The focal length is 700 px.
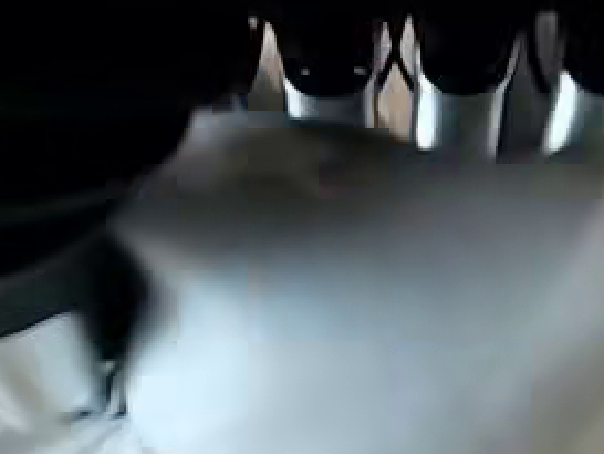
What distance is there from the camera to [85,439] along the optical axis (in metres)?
0.14

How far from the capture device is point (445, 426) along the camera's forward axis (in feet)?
0.34

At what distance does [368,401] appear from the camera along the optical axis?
0.342 feet

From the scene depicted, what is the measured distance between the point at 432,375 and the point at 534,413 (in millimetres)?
17

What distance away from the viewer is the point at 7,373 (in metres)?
0.11

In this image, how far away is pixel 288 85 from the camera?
12.1 cm

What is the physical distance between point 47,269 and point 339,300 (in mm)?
41

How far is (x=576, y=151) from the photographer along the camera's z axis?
0.11m

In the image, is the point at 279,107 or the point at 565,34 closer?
the point at 565,34

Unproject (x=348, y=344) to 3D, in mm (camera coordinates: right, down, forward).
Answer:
(7, 18, 105)

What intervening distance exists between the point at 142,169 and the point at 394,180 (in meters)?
0.04

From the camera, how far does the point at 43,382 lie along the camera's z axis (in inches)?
4.53

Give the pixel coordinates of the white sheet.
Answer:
(348,417)

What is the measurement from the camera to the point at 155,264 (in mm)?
112

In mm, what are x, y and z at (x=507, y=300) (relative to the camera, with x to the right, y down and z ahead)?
(31, 11, 104)

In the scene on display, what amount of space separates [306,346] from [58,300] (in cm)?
3.6
